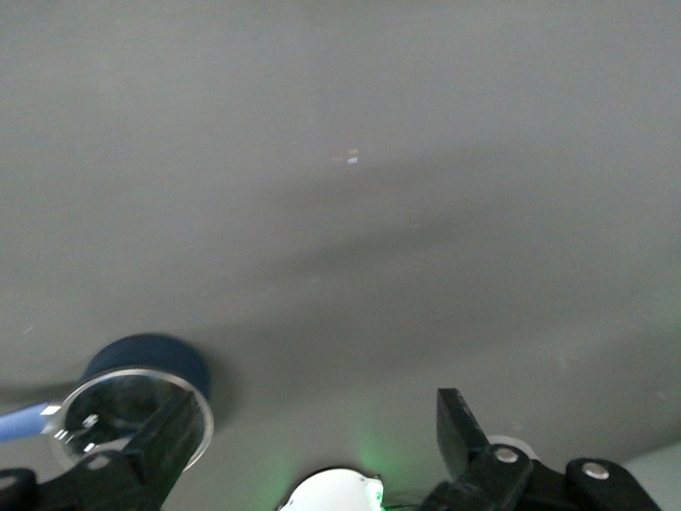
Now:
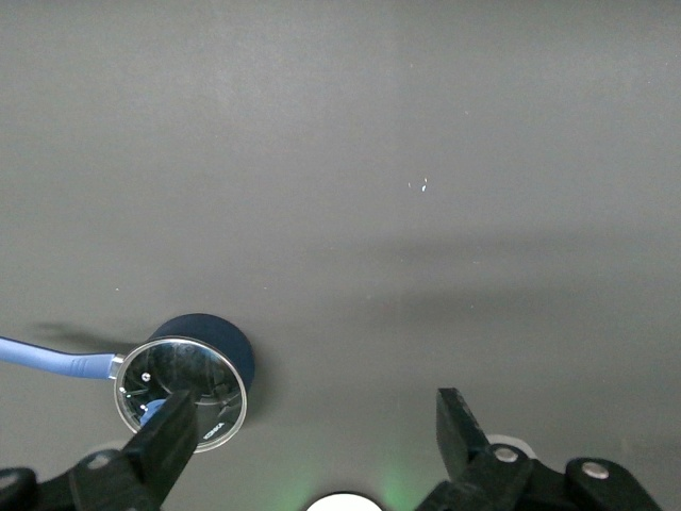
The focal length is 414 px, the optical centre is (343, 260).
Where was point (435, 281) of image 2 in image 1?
[378, 250]
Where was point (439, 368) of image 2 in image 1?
[396, 333]
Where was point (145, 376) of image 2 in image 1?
[90, 419]
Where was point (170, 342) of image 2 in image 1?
[110, 377]
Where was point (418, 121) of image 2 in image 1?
[336, 89]
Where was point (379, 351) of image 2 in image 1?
[335, 330]
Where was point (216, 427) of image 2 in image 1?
hidden
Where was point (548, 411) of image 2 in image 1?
[498, 348]
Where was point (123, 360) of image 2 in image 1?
[60, 406]
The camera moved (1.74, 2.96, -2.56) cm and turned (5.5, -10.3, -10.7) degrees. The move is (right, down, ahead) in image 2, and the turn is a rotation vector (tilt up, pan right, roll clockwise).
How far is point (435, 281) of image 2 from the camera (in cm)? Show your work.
Same point in image 1: (378, 250)
Lens distortion: small
With the camera's turn undone = (378, 250) rotated by (-5.5, 10.3, 10.7) degrees = (452, 304)
Disparity in y = 304 - 281 = 23 px
Pixels from centre = 304 - 260 = 44 px
Depth = (focal length × move down - pixels from centre × move ahead) / disparity = (414 × 2.96 - 44 × (-2.56)) / 23 = (1225.44 - (-112.64)) / 23 = 1338.08 / 23 = 58.2 cm
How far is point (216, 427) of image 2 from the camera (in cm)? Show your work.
Same point in image 1: hidden, so can't triangulate
Depth by eye ≈ 54.9 cm
